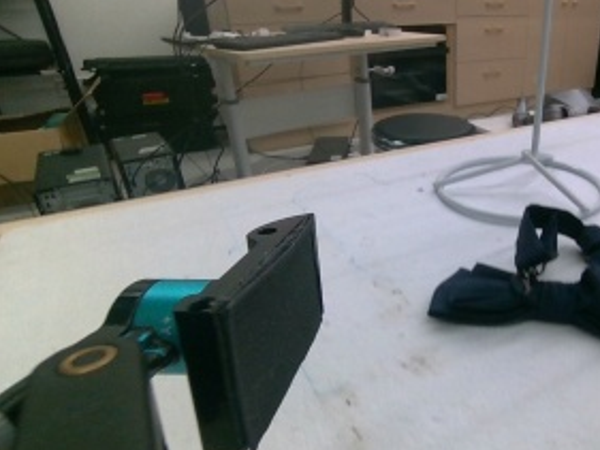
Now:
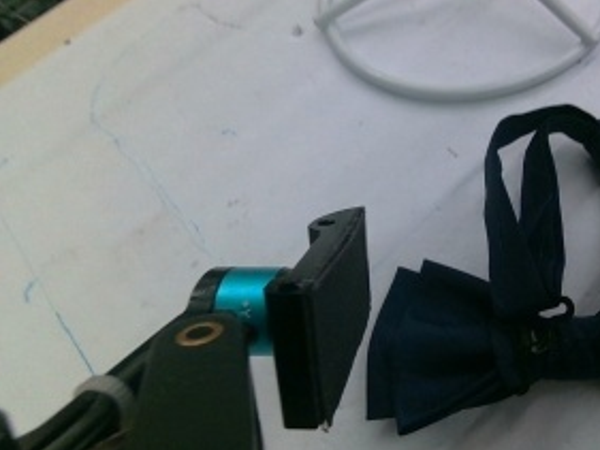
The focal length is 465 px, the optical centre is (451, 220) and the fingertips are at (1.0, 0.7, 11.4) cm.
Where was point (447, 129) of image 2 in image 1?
[498, 231]
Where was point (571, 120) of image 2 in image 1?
[569, 219]
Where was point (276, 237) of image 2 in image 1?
[389, 252]
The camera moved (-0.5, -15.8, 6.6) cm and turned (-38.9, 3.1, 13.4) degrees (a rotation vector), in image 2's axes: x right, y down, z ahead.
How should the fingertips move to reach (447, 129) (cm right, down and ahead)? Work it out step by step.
In image 1: (498, 231)
Lens distortion: small
With the camera's turn undone = (498, 231) rotated by (38.9, -3.1, -13.4) degrees = (438, -146)
Disparity in y = -146 - 129 = -275 px
Pixels from centre = -146 - 220 = -366 px
Depth = (focal length × move down - pixels from centre × move ahead) / disparity = (465 × (-15.8) - (-366) × 6.6) / (-275) = (-7347 - (-2415.6)) / (-275) = -4931.4 / (-275) = 17.9 cm
Right of the camera = (x - centre x) × depth / focal length = (447 - 451) × 17.9 / 465 = -0.2 cm
Down from the camera = (y - centre y) × depth / focal length = (129 - 220) × 17.9 / 465 = -3.5 cm
Offset = (right, down, depth) - fingertips = (-0.2, -3.5, 17.9) - (1.0, 0.7, 11.4) = (-1.2, -4.2, 6.5) cm
Is that point where the fingertips would close? no
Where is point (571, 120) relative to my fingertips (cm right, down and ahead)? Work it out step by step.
In image 1: (569, 219)
Lens distortion: small
With the camera's turn undone = (569, 219) rotated by (38.9, -3.1, -13.4) degrees = (524, -188)
Disparity in y = -188 - 120 = -308 px
Pixels from centre = -188 - 220 = -408 px
Depth = (focal length × move down - pixels from centre × move ahead) / disparity = (465 × (-15.8) - (-408) × 6.6) / (-308) = (-7347 - (-2692.8)) / (-308) = -4654.2 / (-308) = 15.1 cm
Right of the camera = (x - centre x) × depth / focal length = (571 - 451) × 15.1 / 465 = 3.9 cm
Down from the camera = (y - centre y) × depth / focal length = (120 - 220) × 15.1 / 465 = -3.2 cm
Offset = (right, down, depth) - fingertips = (3.9, -3.2, 15.1) - (1.0, 0.7, 11.4) = (2.9, -3.9, 3.7) cm
Is that point where the fingertips would close? no
